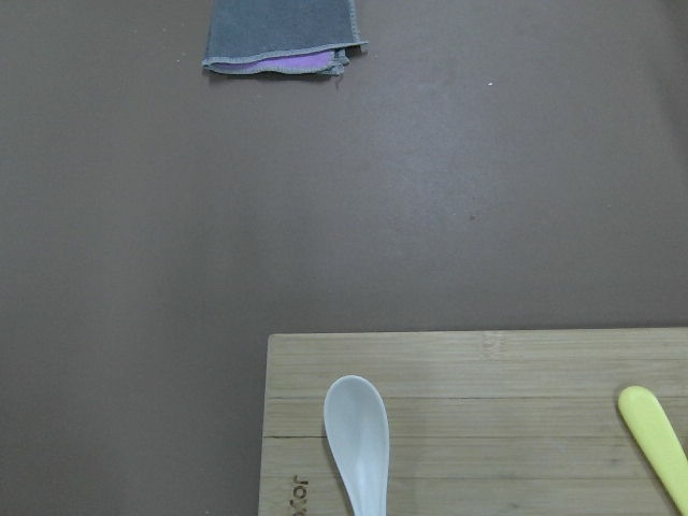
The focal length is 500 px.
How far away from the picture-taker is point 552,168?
0.374 meters

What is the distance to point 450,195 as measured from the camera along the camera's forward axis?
14.61 inches

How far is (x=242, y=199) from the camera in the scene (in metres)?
0.380

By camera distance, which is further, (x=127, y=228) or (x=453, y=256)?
(x=127, y=228)

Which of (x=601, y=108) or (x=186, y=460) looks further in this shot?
(x=601, y=108)

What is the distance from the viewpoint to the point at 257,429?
31.7 centimetres

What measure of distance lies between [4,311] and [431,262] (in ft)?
1.015

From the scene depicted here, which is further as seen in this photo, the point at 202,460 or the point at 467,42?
the point at 467,42

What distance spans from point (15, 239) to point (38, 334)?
0.271 feet

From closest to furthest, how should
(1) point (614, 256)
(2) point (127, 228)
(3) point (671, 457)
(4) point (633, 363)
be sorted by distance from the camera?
1. (3) point (671, 457)
2. (4) point (633, 363)
3. (1) point (614, 256)
4. (2) point (127, 228)

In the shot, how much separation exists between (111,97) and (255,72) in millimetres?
125

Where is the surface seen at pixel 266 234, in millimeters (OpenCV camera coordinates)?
(-59, -16, 368)

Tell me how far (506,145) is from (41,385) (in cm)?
37.7

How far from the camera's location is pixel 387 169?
1.254 ft

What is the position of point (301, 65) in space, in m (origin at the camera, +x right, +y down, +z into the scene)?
(-0.037, -0.160, 0.415)

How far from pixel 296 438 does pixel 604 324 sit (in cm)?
21.3

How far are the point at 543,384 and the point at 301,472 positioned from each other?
0.154 meters

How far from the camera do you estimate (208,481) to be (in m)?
0.308

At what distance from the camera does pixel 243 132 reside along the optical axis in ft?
1.321

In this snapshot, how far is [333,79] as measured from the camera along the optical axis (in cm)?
41.7

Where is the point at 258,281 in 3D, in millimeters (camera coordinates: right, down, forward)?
(-62, 18, 355)

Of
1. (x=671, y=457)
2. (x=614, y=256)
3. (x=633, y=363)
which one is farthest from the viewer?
(x=614, y=256)

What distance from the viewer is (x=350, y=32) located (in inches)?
16.76
